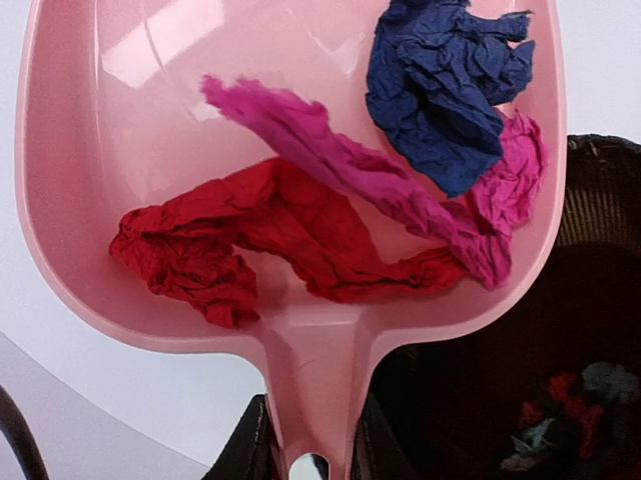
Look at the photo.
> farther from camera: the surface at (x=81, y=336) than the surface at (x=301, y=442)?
Yes
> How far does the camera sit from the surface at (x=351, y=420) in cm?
Approximately 7.0cm
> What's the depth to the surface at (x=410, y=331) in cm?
Approximately 7.2cm
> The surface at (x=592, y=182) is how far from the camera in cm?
Approximately 18.4cm
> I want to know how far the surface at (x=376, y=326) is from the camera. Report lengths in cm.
Approximately 7.4cm
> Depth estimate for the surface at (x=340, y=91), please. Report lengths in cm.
Approximately 9.1cm
